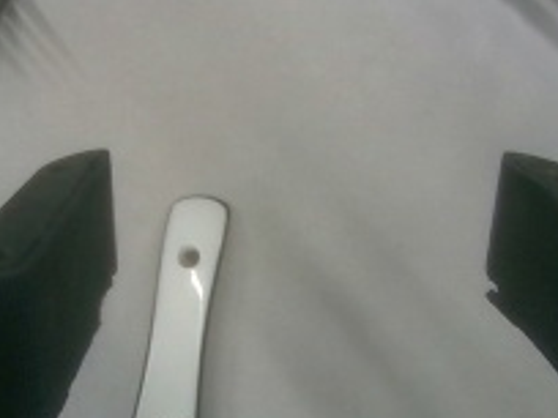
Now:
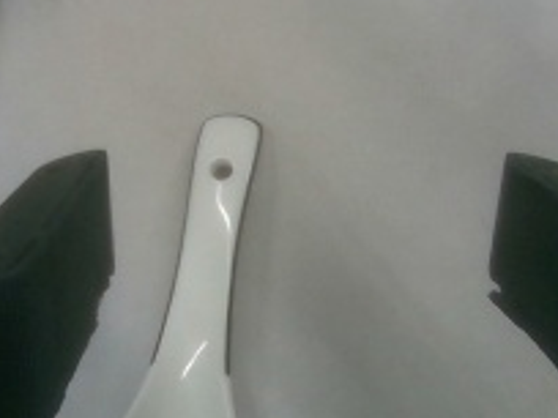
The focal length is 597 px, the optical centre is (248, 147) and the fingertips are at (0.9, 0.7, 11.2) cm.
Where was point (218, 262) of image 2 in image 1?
[187, 347]
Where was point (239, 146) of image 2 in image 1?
[206, 230]
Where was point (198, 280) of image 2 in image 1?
[167, 365]
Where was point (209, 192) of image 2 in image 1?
[176, 279]
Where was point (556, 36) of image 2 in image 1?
[518, 107]
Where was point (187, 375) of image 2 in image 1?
out of view
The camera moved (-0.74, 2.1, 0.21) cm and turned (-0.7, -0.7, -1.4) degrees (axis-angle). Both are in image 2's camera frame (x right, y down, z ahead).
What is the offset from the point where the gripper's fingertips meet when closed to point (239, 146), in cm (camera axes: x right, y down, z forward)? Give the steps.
Match in image 1: (206, 230)
Lens distortion: small
With the camera's turn undone = (206, 230) rotated by (0.7, 0.7, 1.4) degrees = (211, 222)
Parallax in y = 222 - 146 = 76 px
Pixels from centre = 222 - 147 = 75 px
Depth = (focal length * move down - pixels from centre * move ahead) / parallax = (597 * 2.1 - 75 * 0.21) / 76 = (1253.7 - 15.75) / 76 = 1237.95 / 76 = 16.3 cm
Right of the camera = (x - centre x) * depth / focal length = (239 - 248) * 16.3 / 597 = -0.2 cm
Down from the camera = (y - centre y) * depth / focal length = (146 - 147) * 16.3 / 597 = 0.0 cm
From the fingertips = (right, down, depth) - fingertips = (-0.2, 0.0, 16.3) - (0.9, 0.7, 11.2) = (-1.1, -0.7, 5.1) cm
Is that point where the fingertips would close? no
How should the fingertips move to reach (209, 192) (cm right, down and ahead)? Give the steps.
Match in image 1: (176, 279)
Lens distortion: small
With the camera's turn undone = (176, 279) rotated by (0.7, 0.7, 1.4) degrees = (180, 269)
Parallax in y = 269 - 192 = 77 px
Pixels from centre = 269 - 147 = 122 px
Depth = (focal length * move down - pixels from centre * move ahead) / parallax = (597 * 2.1 - 122 * 0.21) / 77 = (1253.7 - 25.62) / 77 = 1228.08 / 77 = 15.9 cm
Right of the camera = (x - centre x) * depth / focal length = (209 - 248) * 15.9 / 597 = -1.0 cm
Down from the camera = (y - centre y) * depth / focal length = (192 - 147) * 15.9 / 597 = 1.2 cm
From the fingertips = (right, down, depth) - fingertips = (-1.0, 1.2, 15.9) - (0.9, 0.7, 11.2) = (-1.9, 0.5, 4.7) cm
Is that point where the fingertips would close? no
